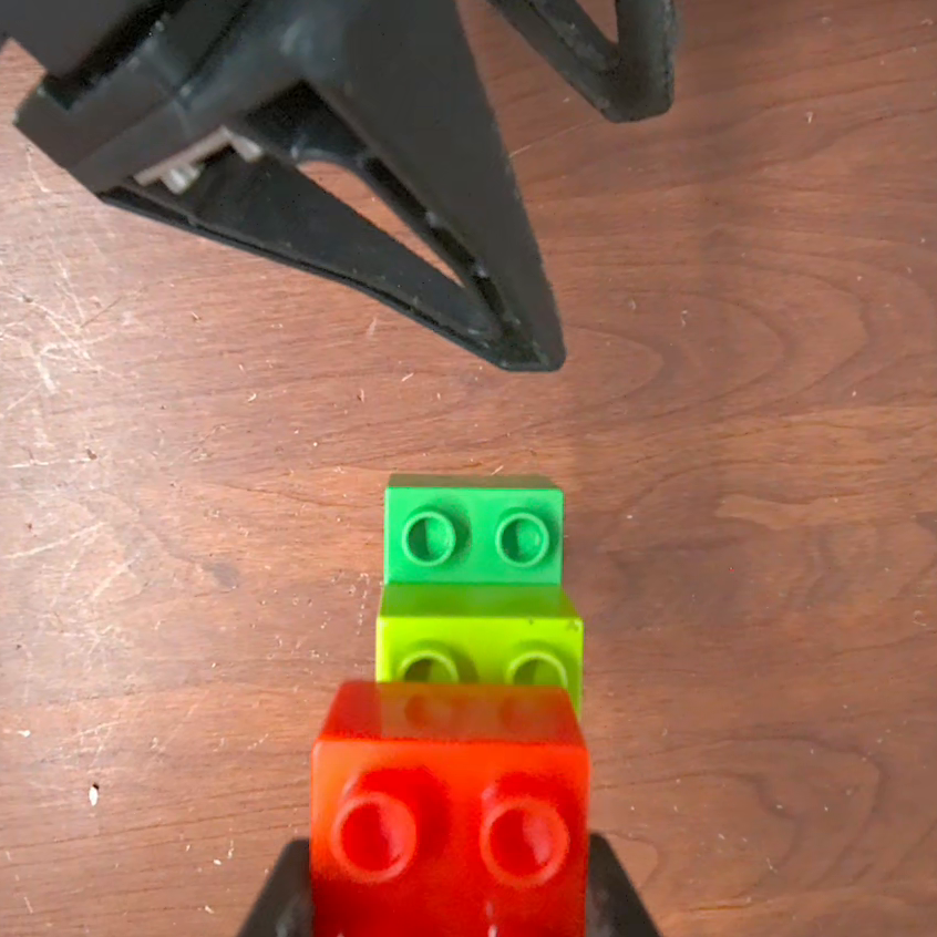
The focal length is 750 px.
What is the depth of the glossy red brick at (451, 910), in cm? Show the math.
True span ≈ 3.0 cm
Endpoints: (314, 909), (584, 911)
Span in the image = √((584 - 314)² + (911 - 909)²) = 270 px
Depth = focal length × true span / span in the image = 750 × 3.0 / 270 = 8.3 cm
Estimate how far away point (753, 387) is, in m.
0.226
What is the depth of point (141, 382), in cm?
22.1
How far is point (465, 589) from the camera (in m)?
0.113
